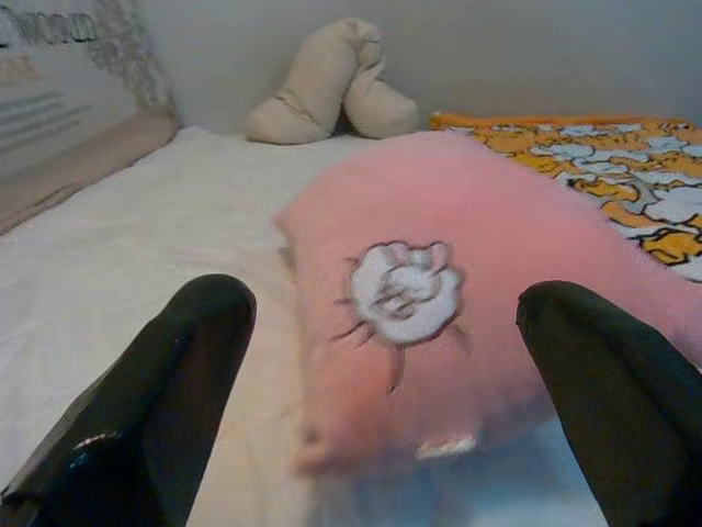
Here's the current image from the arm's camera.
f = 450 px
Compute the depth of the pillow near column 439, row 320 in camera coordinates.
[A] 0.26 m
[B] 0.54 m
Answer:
[A]
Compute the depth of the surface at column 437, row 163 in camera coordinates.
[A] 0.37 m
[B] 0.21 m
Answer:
[A]
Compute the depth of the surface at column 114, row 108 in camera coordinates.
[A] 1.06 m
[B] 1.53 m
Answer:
[A]
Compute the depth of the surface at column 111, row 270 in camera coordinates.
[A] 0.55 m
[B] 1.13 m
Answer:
[A]
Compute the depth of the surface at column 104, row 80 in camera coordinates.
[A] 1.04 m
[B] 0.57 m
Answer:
[A]
